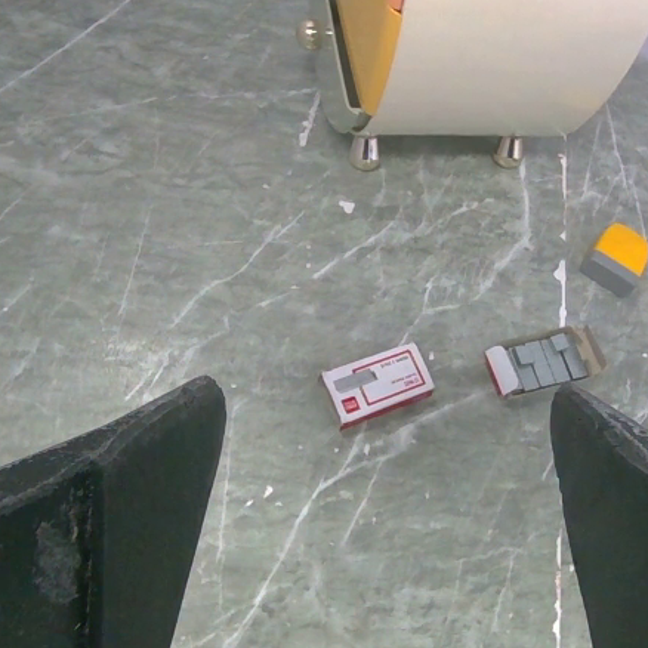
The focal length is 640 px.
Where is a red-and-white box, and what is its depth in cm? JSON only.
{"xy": [379, 383], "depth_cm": 42.3}
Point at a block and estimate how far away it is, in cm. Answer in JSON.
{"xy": [614, 262], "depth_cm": 50.5}
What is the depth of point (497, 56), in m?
0.385
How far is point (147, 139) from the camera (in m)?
0.481
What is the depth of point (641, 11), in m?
0.380
